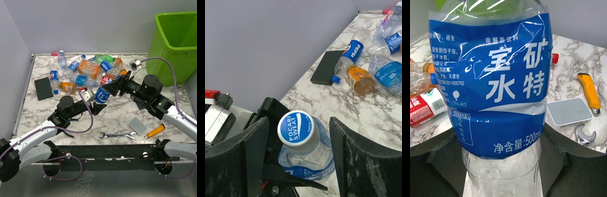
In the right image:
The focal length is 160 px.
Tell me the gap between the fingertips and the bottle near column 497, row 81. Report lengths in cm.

8.4

